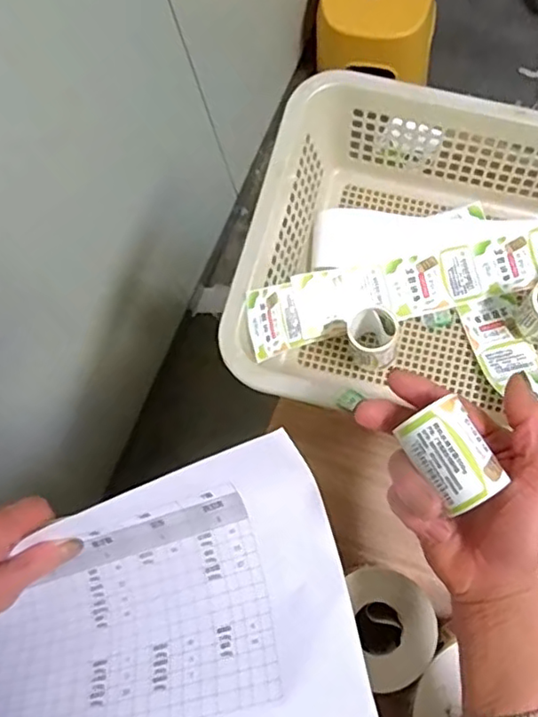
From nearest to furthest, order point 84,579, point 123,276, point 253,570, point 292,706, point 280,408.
point 292,706 < point 253,570 < point 84,579 < point 280,408 < point 123,276

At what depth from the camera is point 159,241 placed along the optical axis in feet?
3.467

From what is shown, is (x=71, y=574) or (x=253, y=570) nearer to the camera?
(x=253, y=570)

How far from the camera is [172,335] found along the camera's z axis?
1214 mm

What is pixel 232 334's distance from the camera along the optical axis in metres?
0.432

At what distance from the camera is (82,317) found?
3.160ft

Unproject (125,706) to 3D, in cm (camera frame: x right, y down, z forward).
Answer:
(-8.9, 21.9, 37.4)

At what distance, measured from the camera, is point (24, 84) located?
1121mm

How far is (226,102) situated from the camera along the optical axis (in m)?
1.549

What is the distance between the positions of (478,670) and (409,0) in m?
1.311

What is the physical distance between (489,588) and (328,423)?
0.759 ft

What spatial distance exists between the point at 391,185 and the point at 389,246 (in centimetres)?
7.0

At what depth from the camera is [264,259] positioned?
1.512ft

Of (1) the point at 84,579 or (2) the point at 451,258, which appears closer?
(1) the point at 84,579

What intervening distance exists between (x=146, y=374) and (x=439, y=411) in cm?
96.6

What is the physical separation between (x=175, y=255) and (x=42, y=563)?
2.523 feet

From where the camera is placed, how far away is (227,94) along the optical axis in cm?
153.6

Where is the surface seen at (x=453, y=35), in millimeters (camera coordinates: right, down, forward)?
(456, -783, 1475)

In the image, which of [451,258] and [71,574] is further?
[451,258]

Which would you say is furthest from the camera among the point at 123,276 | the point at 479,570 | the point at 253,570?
the point at 123,276

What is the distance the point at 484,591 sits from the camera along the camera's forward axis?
0.291m

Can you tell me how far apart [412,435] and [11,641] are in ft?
1.076

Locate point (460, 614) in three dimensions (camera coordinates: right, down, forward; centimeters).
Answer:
(10.3, 13.8, 30.1)
